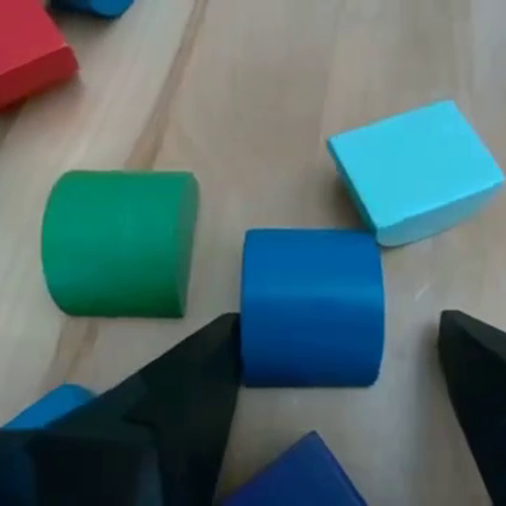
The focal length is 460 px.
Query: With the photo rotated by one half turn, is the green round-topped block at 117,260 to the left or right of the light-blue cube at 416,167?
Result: right
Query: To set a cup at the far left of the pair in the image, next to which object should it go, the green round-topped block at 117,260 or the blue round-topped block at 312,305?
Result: the green round-topped block
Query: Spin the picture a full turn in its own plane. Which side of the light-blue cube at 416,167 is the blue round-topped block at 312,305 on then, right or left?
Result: left
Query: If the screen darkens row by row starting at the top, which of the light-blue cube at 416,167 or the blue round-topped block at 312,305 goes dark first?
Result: the light-blue cube
